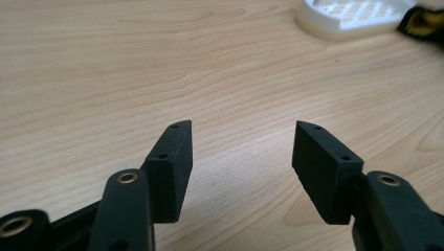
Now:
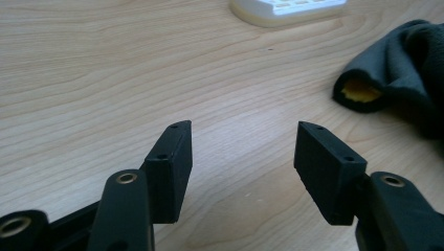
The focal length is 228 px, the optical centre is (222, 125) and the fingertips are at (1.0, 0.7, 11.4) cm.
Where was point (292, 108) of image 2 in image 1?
[362, 115]
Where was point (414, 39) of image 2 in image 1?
out of view
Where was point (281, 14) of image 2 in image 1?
[345, 27]
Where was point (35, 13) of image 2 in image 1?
[138, 24]
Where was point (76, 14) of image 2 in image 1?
[169, 25]
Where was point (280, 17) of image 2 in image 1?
[344, 30]
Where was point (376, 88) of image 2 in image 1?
out of view
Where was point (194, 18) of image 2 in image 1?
[265, 30]
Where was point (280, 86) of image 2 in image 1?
[349, 94]
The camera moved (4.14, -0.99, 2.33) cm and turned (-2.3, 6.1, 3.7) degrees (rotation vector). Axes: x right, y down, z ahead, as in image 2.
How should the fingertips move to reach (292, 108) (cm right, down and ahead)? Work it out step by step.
Match in image 1: (362, 115)
Lens distortion: small
With the camera's turn undone = (362, 115) rotated by (2.3, -6.1, -3.7) degrees = (330, 99)
Parallax in x = 330 - 292 = 38 px
Pixels from centre = 330 - 222 = 108 px
Depth = (focal length * move right - pixels from centre * move ahead) / parallax = (228 * 4.14 - 108 * 2.33) / 38 = (943.92 - 251.64) / 38 = 692.28 / 38 = 18.2 cm
Right of the camera = (x - centre x) * depth / focal length = (292 - 222) * 18.2 / 228 = 5.6 cm
Down from the camera = (y - centre y) * depth / focal length = (108 - 125) * 18.2 / 228 = -1.4 cm
From the fingertips = (right, down, depth) - fingertips = (5.6, -1.4, 18.2) - (1.0, 0.7, 11.4) = (4.6, -2.1, 6.8) cm
Would the fingertips close on that exact spot? no
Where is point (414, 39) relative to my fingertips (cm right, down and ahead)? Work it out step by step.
Match in image 1: out of view, so can't triangulate
Depth ≈ 17.5 cm
Right of the camera ≈ 14.9 cm
Down from the camera ≈ -6.7 cm
From the fingertips = (right, down, depth) - fingertips = (14.9, -6.7, 17.5) - (1.0, 0.7, 11.4) = (13.9, -7.4, 6.1) cm
Would the fingertips close on that exact spot? no
